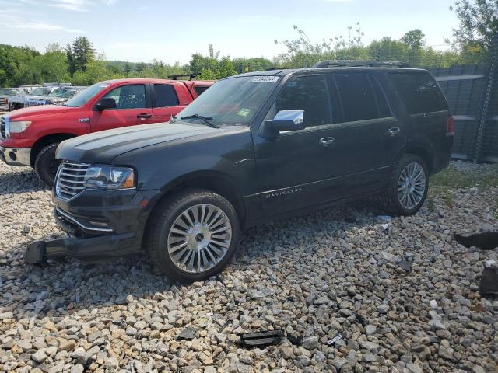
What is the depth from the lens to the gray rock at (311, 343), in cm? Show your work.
Opposite edges: (301, 342), (318, 342)
Physical span parallel to the image plane ≈ 12.6 cm
Apparent span = 318 - 301 = 17 px
Focal length ≈ 390 px
Depth = focal length * physical span / apparent span = 390 * 12.6 / 17 = 289.1 cm
